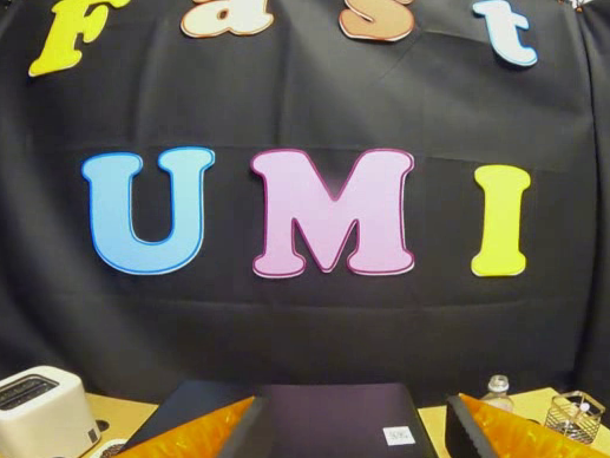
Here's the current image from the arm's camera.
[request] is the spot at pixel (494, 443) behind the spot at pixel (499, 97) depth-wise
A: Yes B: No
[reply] B: No
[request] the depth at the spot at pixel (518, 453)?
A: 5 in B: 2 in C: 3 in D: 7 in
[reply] C: 3 in
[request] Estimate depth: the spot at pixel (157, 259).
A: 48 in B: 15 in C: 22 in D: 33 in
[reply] D: 33 in
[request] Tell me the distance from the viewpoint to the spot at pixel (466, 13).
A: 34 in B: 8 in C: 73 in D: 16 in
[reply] A: 34 in
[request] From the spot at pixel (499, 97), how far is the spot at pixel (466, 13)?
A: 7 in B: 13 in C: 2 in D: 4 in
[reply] B: 13 in
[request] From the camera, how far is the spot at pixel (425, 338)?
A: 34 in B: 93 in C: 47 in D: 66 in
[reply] A: 34 in
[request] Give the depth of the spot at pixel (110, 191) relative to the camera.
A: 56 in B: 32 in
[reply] B: 32 in
